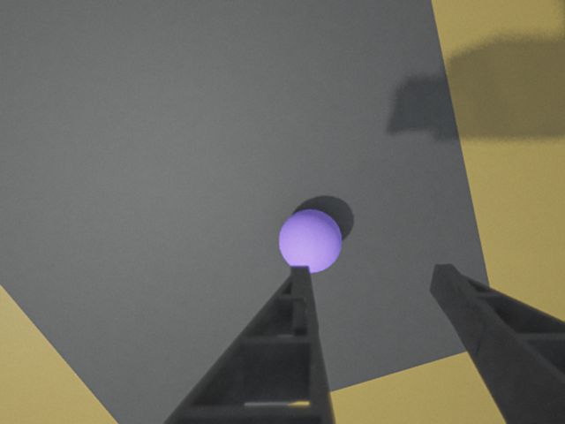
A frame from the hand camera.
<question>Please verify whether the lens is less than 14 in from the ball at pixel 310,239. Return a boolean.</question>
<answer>true</answer>
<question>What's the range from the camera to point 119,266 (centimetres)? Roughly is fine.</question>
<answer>26</answer>
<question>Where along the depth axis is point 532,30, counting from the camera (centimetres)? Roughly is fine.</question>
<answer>20</answer>
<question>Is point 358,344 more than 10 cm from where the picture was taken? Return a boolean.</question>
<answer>true</answer>
